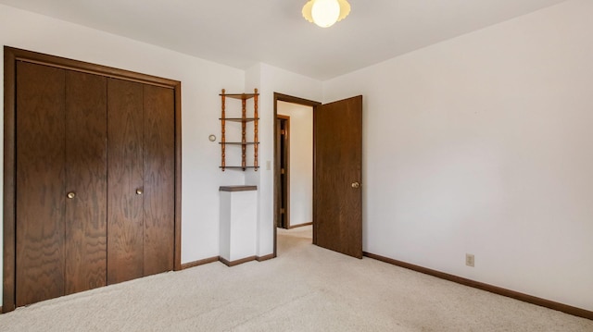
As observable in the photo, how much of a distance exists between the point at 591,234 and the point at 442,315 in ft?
4.07

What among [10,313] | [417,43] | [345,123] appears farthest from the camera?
[345,123]

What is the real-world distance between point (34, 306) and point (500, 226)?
395cm

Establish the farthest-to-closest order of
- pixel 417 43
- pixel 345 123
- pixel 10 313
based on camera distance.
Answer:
pixel 345 123
pixel 417 43
pixel 10 313

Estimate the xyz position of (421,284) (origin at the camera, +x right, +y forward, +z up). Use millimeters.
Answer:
(1190, 2539, -1133)

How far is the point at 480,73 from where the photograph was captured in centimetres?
246

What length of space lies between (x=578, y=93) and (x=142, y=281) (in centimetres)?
404

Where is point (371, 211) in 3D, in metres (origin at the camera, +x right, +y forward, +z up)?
(0.94, 3.35, -0.57)

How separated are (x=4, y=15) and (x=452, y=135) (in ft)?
13.0

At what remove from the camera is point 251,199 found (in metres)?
3.20

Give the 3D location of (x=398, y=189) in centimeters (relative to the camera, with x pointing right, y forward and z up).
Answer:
(118, 307, -27)

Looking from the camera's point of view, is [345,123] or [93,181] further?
[345,123]

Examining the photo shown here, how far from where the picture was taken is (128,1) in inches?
80.0

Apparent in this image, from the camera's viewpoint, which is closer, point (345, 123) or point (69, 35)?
point (69, 35)

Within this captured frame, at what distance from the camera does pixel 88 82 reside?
7.98ft

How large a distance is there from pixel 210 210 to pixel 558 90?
3.44 meters

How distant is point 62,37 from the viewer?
2.30m

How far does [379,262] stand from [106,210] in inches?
116

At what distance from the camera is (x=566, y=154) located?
204cm

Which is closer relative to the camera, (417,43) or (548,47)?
(548,47)

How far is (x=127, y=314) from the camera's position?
2.01m

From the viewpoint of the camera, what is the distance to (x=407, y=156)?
2996 millimetres

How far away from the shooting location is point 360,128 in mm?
3275
